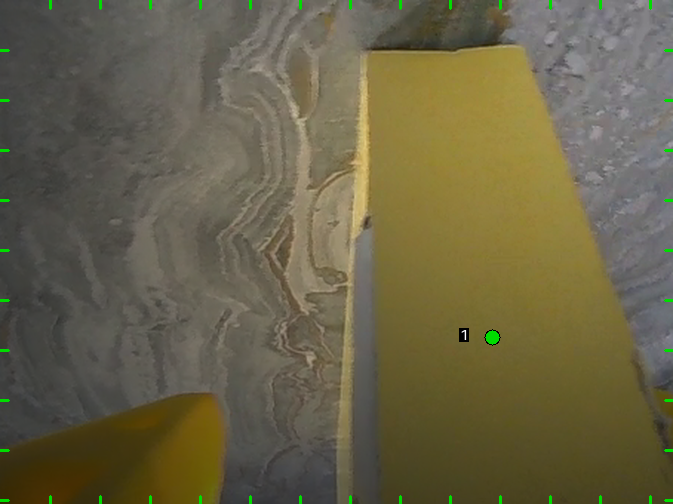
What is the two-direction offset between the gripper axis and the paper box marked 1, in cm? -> right 0.9 cm and up 2.9 cm
